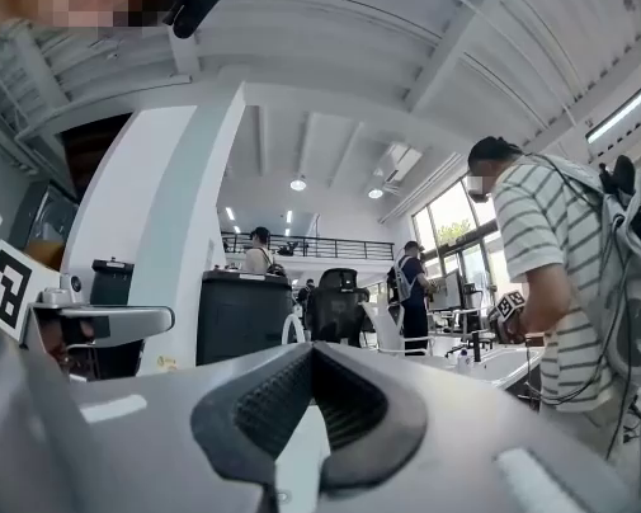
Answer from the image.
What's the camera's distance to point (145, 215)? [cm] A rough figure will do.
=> 145
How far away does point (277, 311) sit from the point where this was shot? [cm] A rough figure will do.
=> 104
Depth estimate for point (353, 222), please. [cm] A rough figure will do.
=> 780
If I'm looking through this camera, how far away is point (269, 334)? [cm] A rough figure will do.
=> 98
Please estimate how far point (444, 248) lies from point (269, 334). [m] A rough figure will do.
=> 6.38
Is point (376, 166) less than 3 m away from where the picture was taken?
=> No
